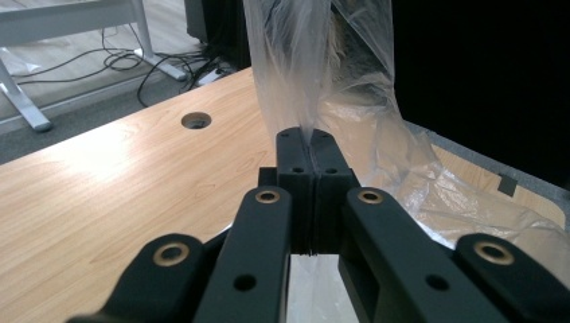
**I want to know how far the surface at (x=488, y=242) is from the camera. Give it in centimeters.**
Its depth is about 6 centimeters.

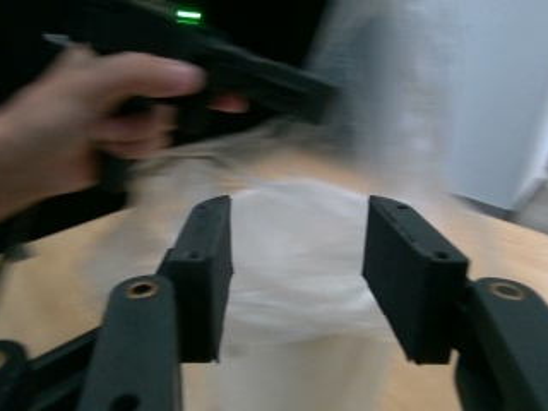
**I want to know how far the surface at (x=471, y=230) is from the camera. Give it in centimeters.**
Its depth is about 51 centimeters.

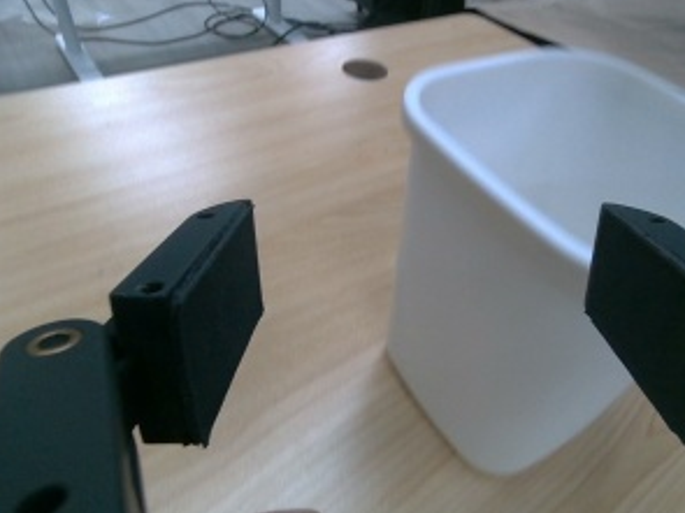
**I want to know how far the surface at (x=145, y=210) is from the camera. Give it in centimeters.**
Its depth is about 36 centimeters.

